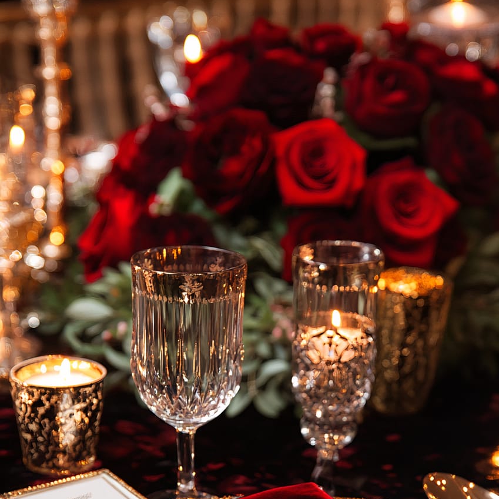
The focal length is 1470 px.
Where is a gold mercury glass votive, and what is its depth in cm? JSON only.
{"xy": [408, 337], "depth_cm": 117.5}
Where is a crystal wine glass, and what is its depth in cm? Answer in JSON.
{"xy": [334, 342], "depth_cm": 103.8}
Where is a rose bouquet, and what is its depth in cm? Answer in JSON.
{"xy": [321, 181], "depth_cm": 117.3}
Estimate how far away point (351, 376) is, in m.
1.044
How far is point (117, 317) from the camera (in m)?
1.224
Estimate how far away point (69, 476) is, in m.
1.044
